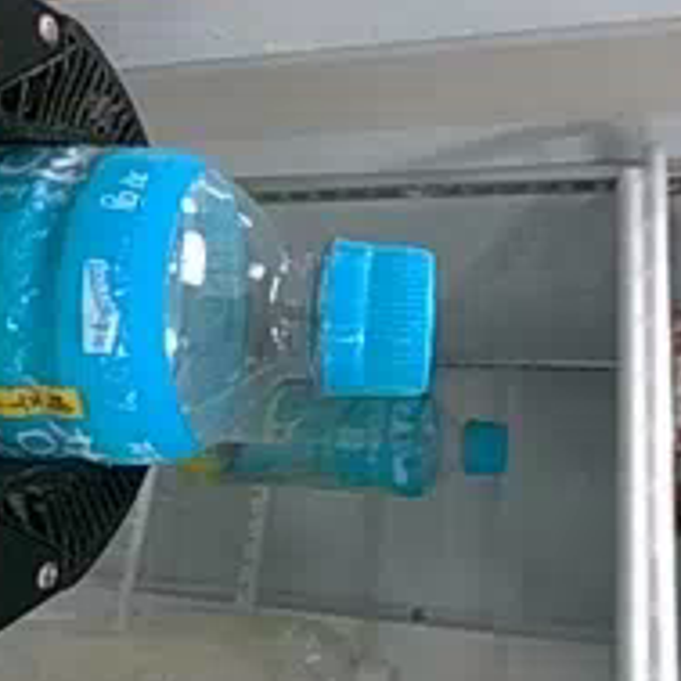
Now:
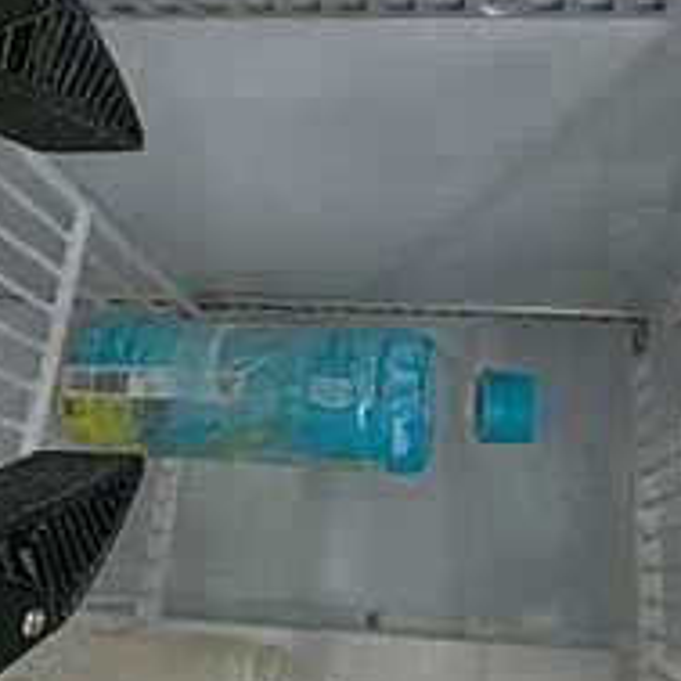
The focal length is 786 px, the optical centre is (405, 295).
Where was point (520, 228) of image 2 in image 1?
[502, 308]
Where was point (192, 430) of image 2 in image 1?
[259, 464]
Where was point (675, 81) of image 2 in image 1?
[559, 223]
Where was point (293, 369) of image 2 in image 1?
[325, 422]
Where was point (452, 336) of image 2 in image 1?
[480, 384]
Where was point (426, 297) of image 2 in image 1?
[452, 354]
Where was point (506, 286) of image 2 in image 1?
[510, 346]
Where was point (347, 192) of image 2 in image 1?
hidden
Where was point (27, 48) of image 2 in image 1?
moved
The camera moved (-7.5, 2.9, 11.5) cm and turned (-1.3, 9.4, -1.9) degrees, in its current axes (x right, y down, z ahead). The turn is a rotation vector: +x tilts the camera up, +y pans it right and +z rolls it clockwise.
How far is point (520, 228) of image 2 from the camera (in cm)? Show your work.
Match in image 1: (502, 308)
Lens distortion: small
With the camera's turn undone = (502, 308) rotated by (1.3, -9.4, 1.9) degrees = (372, 291)
Shift in x = 372 - 520 = -148 px
Pixels from centre = 372 - 405 = -33 px
Depth = (focal length · move right - pixels from centre · move ahead) / shift = (786 · (-7.5) - (-33) · 11.5) / (-148) = (-5895 - (-379.5)) / (-148) = -5515.5 / (-148) = 37.3 cm
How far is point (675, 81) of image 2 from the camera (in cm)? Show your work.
Match in image 1: (559, 223)
Lens distortion: small
With the camera's turn undone = (559, 223) rotated by (1.3, -9.4, 1.9) degrees = (431, 209)
Shift in x = 431 - 675 = -244 px
Pixels from centre = 431 - 405 = 26 px
Depth = (focal length · move right - pixels from centre · move ahead) / shift = (786 · (-7.5) - 26 · 11.5) / (-244) = (-5895 - 299) / (-244) = -6194 / (-244) = 25.4 cm
